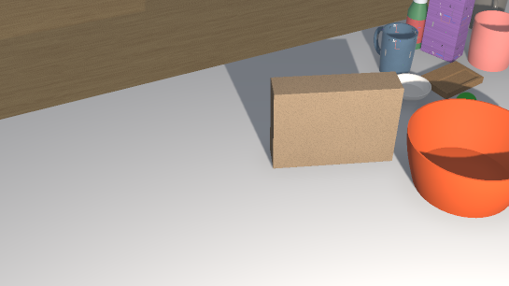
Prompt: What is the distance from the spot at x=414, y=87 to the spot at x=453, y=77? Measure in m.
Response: 0.091

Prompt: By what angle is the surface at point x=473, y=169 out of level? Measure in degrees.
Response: 0

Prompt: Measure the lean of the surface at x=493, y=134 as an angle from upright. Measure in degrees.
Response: 14

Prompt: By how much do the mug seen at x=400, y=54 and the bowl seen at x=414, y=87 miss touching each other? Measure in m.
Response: 0.012

